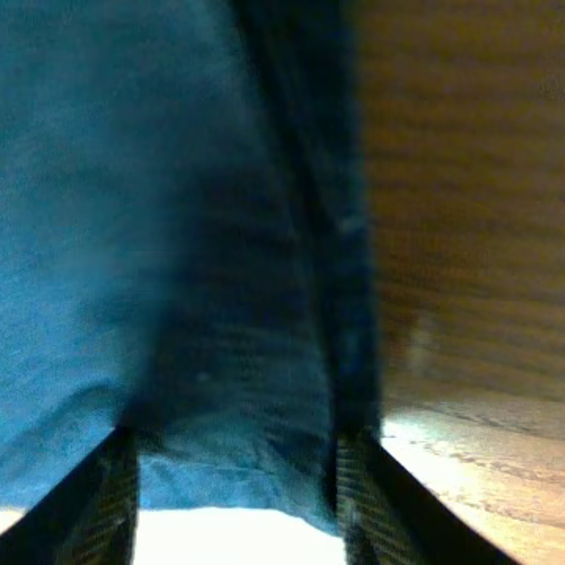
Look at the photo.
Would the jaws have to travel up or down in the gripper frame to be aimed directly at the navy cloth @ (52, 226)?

up

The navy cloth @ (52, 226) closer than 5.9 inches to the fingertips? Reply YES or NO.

YES

